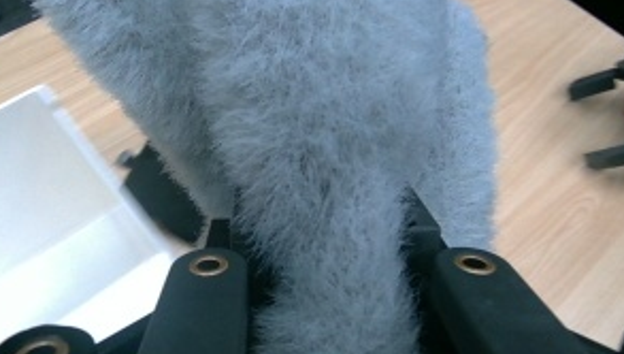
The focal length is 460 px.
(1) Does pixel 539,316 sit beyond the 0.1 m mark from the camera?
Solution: no
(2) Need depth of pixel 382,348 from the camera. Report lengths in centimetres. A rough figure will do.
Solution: 8
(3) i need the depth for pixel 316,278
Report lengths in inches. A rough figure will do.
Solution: 3
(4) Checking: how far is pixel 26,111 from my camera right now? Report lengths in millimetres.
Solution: 236
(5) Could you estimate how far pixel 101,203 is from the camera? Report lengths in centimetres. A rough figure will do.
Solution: 34
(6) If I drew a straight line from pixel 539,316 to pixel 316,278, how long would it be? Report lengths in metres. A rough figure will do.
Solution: 0.04
